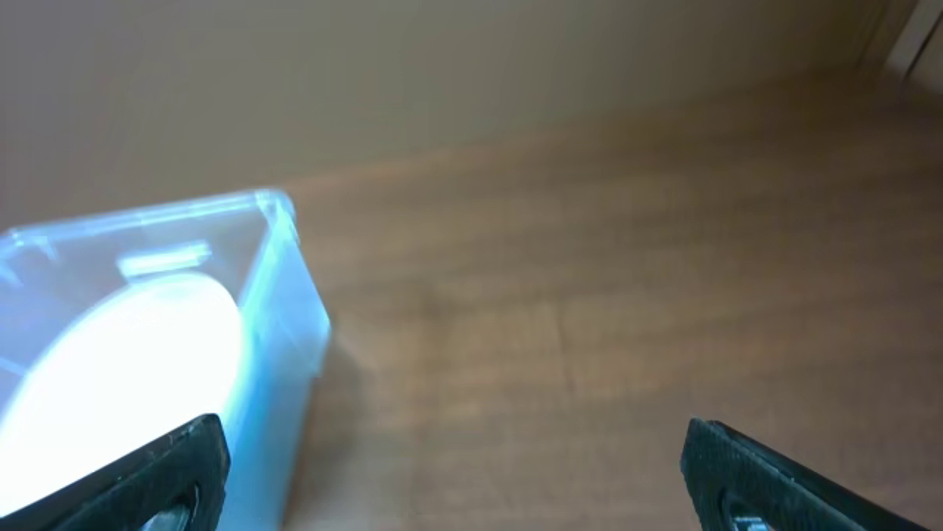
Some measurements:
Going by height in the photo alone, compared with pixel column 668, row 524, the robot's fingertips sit higher.
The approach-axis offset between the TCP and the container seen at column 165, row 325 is 27.2 cm.
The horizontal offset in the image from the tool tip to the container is 25.9 cm to the left.
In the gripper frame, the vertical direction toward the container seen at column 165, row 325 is down.
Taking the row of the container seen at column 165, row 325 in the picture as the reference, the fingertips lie below it.
